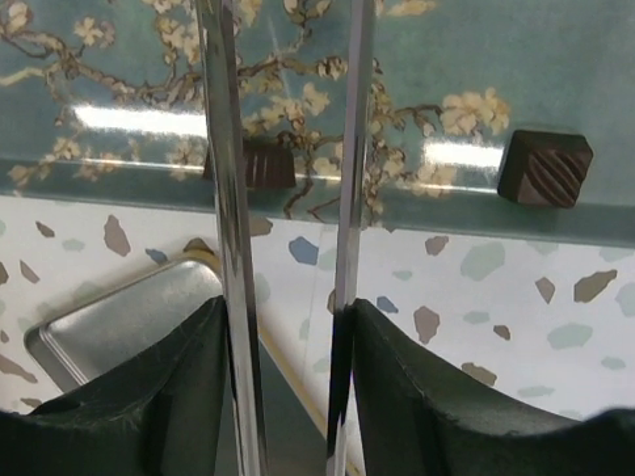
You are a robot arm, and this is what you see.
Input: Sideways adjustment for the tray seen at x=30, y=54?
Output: Left by 10.4 centimeters
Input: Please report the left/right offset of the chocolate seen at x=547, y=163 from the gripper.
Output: Right by 9.2 centimeters
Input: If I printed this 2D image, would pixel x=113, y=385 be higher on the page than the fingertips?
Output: No
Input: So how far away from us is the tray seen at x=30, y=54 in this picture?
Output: 20.4 centimeters
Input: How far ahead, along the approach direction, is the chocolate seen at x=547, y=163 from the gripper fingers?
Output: 6.0 centimeters
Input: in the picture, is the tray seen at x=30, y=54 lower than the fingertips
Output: No
